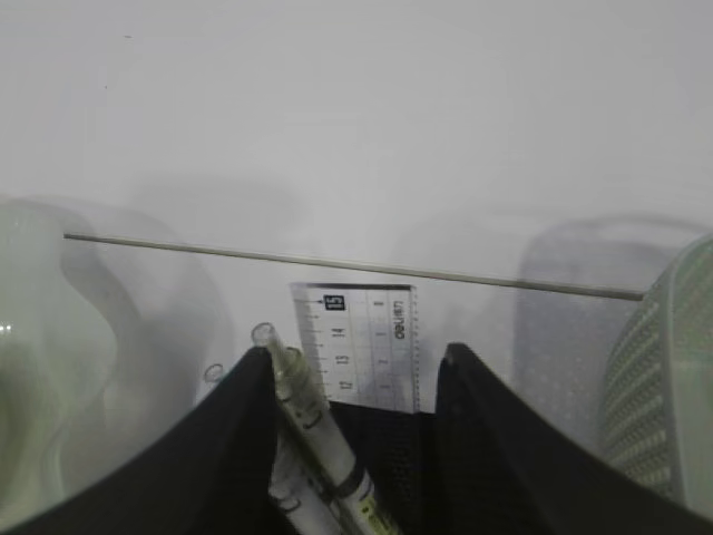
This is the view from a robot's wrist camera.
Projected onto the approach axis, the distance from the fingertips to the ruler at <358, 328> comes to 1.0cm.
